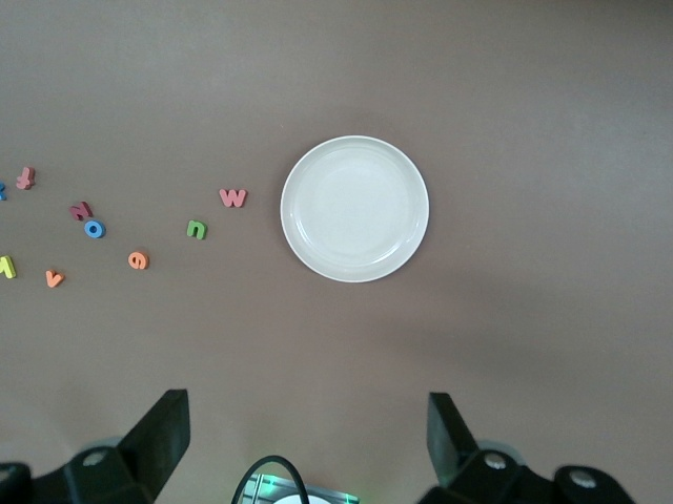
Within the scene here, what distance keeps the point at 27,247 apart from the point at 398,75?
1.934 ft

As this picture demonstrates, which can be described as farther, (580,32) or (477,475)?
(580,32)

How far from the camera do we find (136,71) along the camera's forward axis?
534 mm

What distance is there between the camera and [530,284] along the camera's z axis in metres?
0.587

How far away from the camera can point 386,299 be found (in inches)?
23.69

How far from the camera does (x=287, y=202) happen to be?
0.552 m

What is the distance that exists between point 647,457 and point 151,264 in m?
0.831

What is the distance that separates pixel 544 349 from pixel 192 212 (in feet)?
1.828

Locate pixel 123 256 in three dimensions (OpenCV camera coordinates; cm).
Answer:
(-32.0, 0.5, 60.0)

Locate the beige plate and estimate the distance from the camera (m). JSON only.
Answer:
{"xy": [354, 208], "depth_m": 0.565}

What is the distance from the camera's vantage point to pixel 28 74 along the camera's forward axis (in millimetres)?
540

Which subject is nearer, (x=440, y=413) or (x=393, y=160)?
(x=440, y=413)

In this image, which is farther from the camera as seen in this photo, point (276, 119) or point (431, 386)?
point (431, 386)

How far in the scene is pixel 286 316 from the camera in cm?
61.4

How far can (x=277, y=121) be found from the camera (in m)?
0.545

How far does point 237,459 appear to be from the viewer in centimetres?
68.0

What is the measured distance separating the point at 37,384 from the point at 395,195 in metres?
0.651

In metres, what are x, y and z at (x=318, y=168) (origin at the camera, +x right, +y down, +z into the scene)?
(-0.028, -0.115, 0.550)
